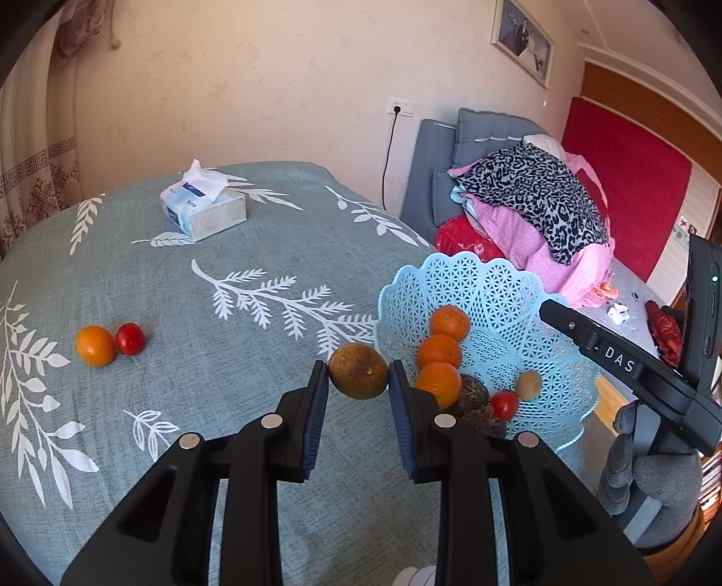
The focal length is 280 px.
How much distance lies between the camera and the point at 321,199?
469 millimetres

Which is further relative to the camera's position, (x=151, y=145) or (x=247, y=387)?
(x=151, y=145)

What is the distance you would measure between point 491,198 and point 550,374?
1283 millimetres

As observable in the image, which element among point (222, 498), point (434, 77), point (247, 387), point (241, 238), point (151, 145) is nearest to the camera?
point (222, 498)

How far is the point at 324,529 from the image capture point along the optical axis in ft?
0.42

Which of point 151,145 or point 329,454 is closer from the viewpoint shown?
point 329,454

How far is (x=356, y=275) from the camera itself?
326mm

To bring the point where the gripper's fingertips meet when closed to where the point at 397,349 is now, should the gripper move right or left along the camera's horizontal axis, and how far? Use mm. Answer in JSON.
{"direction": "right", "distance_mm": 34}

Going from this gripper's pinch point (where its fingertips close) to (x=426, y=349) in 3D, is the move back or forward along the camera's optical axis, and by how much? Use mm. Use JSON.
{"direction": "forward", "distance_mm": 91}

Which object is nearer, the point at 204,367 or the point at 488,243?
the point at 204,367

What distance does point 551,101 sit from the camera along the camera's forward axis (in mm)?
1806

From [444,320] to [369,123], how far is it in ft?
4.36

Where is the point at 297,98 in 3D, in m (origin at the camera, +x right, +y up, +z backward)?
(-0.261, 0.862, -0.952)

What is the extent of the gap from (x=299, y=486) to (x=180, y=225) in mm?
351

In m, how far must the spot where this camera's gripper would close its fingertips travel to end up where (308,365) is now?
0.10

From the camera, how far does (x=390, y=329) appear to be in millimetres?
230

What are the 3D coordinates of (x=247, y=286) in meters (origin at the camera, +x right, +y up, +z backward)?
(-0.117, 0.013, -0.281)

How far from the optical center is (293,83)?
0.90m

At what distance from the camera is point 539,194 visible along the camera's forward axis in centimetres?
103.9

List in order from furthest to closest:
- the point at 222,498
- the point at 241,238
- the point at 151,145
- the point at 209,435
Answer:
1. the point at 151,145
2. the point at 241,238
3. the point at 209,435
4. the point at 222,498

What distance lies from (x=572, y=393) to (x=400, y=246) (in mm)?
283

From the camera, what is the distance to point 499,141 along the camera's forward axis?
1.39 metres

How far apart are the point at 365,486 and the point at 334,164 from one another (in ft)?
4.51

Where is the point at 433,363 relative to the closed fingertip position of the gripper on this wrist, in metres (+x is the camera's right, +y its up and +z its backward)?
(0.056, -0.014, -0.066)

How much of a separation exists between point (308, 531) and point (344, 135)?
56.04 inches

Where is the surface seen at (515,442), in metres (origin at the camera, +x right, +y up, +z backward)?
(0.045, -0.041, -0.061)

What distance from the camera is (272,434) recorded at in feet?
0.23
